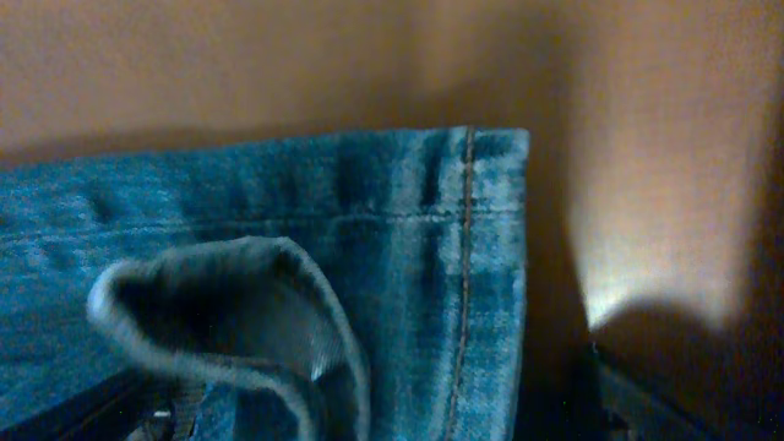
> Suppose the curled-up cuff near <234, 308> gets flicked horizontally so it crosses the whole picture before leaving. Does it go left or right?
right
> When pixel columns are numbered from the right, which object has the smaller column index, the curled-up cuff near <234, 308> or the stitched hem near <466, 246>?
the stitched hem
